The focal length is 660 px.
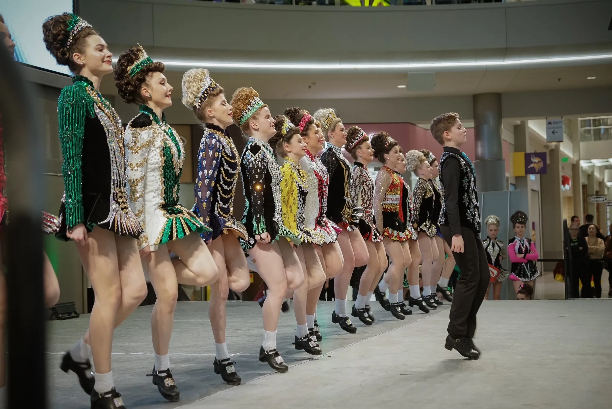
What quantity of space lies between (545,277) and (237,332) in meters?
13.7

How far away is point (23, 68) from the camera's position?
769mm

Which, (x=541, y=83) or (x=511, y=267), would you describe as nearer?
(x=511, y=267)

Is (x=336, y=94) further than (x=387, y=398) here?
Yes

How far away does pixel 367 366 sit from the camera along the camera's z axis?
3.97 meters

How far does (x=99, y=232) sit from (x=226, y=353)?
118 centimetres

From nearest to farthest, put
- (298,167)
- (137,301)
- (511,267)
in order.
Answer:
(137,301)
(298,167)
(511,267)

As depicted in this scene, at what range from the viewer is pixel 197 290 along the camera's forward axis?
37.6 ft

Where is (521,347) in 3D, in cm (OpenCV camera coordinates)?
(149, 99, 455)

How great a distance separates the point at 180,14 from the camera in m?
10.3

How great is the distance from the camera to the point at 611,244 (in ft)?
35.8

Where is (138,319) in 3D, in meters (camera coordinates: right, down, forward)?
(-1.81, 1.23, 7.09)

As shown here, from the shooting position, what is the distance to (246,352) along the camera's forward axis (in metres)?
4.69

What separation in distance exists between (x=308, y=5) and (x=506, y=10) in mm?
3280

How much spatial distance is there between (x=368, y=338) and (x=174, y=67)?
7.00m

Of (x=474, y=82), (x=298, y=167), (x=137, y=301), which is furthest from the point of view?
(x=474, y=82)

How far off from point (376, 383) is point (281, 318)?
11.2 feet

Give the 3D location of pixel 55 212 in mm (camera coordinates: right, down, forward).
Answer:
(-2937, 88, 7711)

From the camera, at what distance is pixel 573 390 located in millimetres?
3195

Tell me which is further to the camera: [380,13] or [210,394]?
[380,13]

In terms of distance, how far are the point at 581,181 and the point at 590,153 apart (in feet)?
12.0

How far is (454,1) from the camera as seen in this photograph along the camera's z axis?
36.6 feet

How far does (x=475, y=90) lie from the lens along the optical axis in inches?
517
